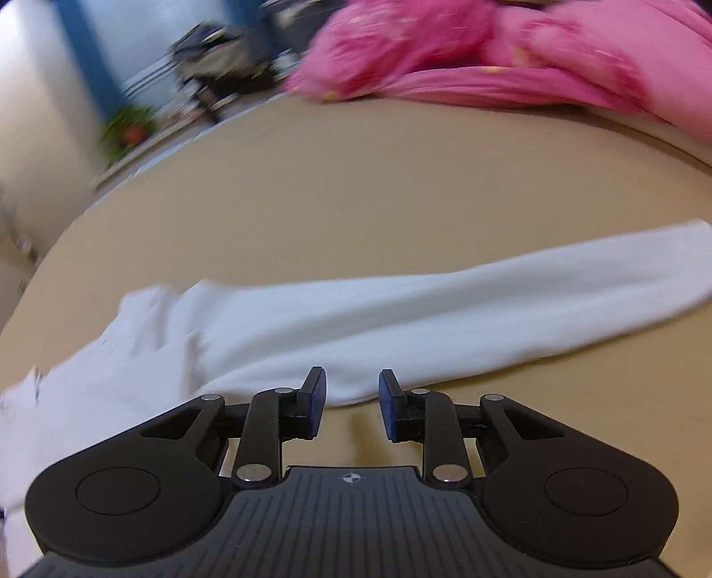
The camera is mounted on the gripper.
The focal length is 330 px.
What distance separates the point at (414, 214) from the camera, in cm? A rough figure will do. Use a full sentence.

Seen from the camera, the point at (414, 214) lies at a depth of 33 cm.

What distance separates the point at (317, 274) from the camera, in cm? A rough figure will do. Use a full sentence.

Seen from the camera, the point at (317, 274) lies at a depth of 31 cm.

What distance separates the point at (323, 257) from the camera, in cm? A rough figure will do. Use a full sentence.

Seen from the camera, the point at (323, 257) lies at a depth of 32 cm.

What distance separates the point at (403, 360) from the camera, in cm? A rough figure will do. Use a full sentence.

Seen from the camera, the point at (403, 360) lies at a depth of 18 cm.

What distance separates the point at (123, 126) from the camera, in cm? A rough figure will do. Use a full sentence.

Seen from the camera, the point at (123, 126) lies at a depth of 159 cm.

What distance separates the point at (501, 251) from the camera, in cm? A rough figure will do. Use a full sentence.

Seen from the camera, the point at (501, 251) lies at a depth of 26 cm.

